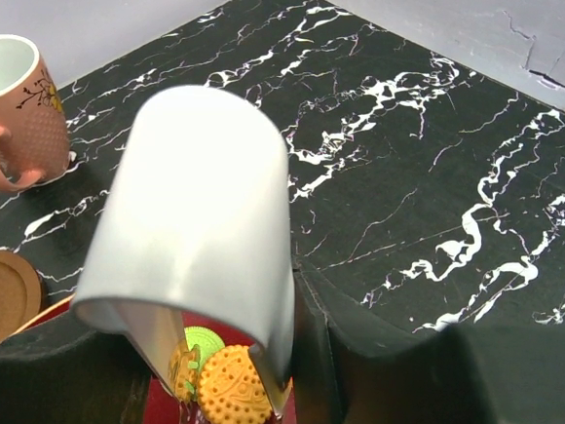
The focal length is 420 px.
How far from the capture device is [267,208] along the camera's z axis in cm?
9.6

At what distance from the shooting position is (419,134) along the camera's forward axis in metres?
0.394

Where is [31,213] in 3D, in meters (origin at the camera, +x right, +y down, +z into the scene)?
(-0.209, 0.002, 0.335)

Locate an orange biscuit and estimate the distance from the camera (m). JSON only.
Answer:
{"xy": [233, 392], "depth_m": 0.236}

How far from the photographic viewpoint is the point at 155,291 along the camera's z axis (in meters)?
0.072

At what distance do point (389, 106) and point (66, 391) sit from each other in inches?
15.76

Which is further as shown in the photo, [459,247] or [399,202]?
[399,202]

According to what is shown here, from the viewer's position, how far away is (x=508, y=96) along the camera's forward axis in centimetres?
42.6

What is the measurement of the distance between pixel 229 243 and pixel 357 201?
273mm

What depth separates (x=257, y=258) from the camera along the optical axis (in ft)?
0.292

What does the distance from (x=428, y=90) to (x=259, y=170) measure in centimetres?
38.1

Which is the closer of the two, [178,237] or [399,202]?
[178,237]

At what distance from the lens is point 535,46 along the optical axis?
0.428 meters

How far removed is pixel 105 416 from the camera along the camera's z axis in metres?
0.078

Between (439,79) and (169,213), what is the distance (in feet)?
1.390

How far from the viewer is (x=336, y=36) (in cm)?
48.4

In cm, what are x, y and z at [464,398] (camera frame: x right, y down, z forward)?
(1.6, 1.6, 3.8)
